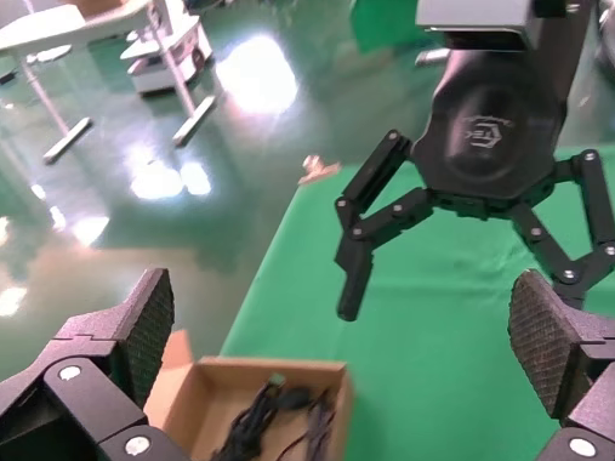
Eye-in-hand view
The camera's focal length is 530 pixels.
Comparing how far the spot at [601, 436] and the spot at [522, 427] are from the camera, the farther is the spot at [522, 427].
The 3D distance between the spot at [601, 436] and the spot at [155, 94] comes to 3.285 m.
The distance from the camera to the spot at [267, 328] is 0.675 m.
The image puts the spot at [250, 379] at a depth of 0.587 m.
